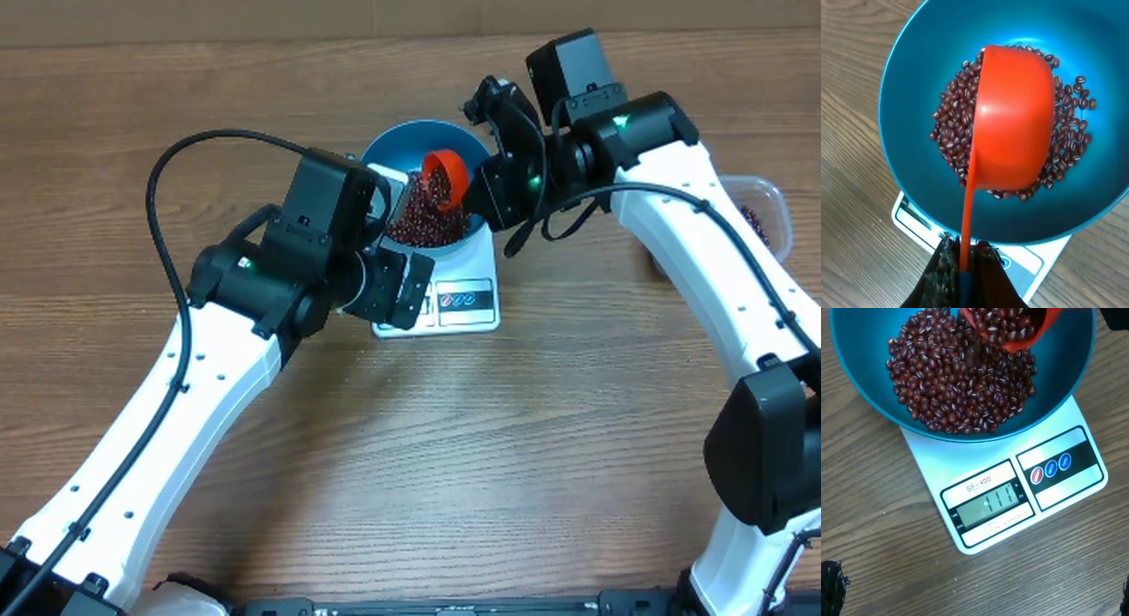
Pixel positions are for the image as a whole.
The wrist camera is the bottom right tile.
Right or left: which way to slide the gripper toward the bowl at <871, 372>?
left
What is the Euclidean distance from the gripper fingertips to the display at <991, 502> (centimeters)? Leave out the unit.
16.4
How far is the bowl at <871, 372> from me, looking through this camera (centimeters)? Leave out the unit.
21.2
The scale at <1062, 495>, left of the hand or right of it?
right
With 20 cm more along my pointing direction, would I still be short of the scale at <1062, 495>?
no
